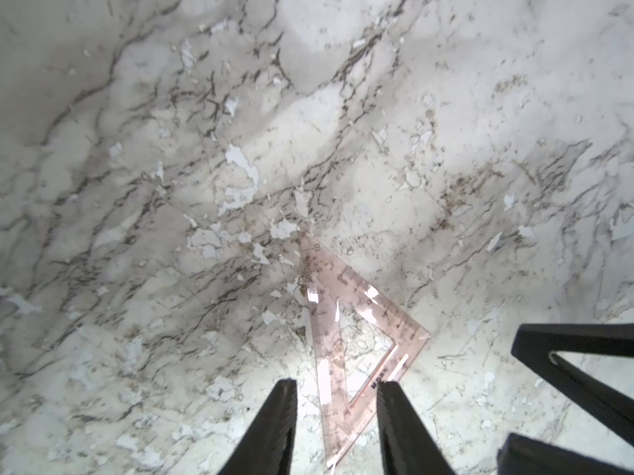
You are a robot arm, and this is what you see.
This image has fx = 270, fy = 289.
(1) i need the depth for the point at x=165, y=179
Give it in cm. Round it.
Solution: roughly 12 cm
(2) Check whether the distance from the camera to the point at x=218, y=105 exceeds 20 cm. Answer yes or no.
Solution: no
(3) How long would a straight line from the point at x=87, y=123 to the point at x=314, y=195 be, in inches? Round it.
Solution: roughly 4 in
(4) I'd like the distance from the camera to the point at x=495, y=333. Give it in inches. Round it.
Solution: roughly 6 in
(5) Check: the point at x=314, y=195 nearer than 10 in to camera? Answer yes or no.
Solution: yes
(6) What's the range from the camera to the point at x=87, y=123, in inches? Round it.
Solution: roughly 5 in
